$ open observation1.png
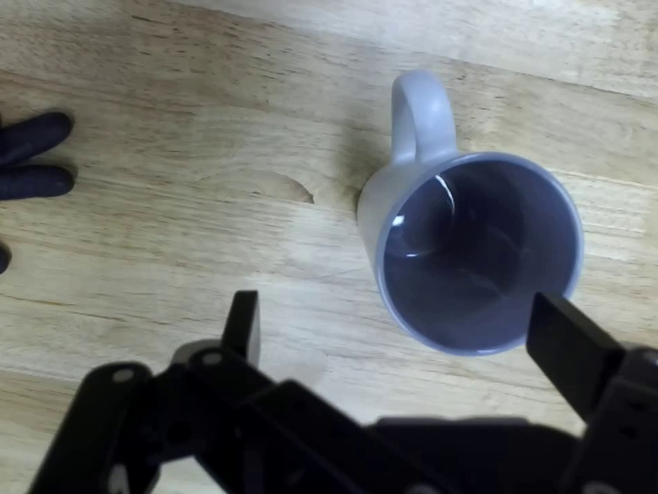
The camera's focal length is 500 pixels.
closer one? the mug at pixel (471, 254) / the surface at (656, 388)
the surface at (656, 388)
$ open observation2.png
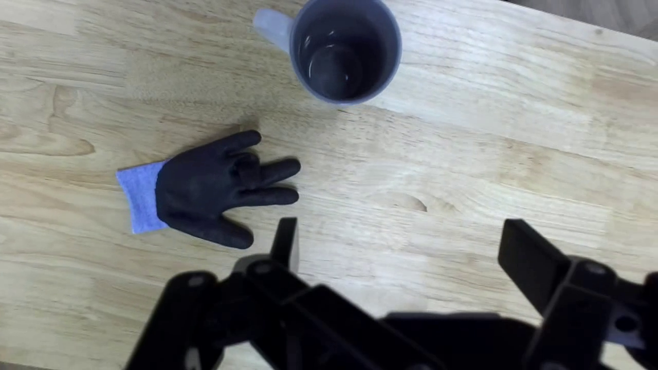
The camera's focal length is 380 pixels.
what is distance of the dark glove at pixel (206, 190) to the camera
roughly 401 mm
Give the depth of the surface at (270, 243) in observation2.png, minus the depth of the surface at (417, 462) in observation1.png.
356 mm
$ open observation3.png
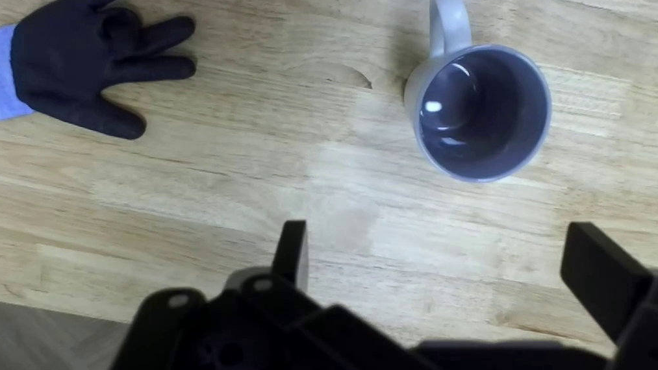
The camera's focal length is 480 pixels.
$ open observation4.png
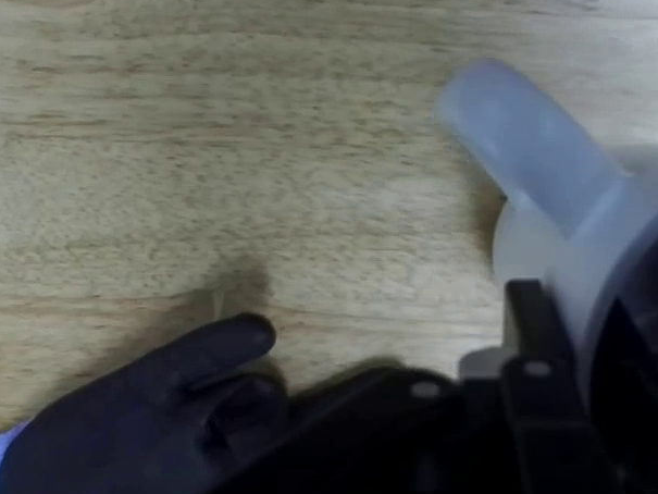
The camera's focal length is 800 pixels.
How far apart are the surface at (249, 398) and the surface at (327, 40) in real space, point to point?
roughly 127 mm
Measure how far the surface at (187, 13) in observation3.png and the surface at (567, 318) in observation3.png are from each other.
roughly 458 mm
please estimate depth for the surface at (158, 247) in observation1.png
roughly 326 mm
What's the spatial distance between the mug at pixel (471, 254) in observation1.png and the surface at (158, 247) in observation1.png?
roughly 197 mm
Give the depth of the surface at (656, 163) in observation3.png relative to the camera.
roughly 421 mm
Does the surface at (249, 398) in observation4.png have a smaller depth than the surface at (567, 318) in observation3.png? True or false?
true
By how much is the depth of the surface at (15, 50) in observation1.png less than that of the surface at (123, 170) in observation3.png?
150 mm
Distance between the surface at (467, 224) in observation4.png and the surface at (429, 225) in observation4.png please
roughly 13 mm
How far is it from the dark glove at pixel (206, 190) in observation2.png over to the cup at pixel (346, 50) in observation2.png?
roughly 209 mm
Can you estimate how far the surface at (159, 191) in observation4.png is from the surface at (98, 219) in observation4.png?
roughly 24 mm
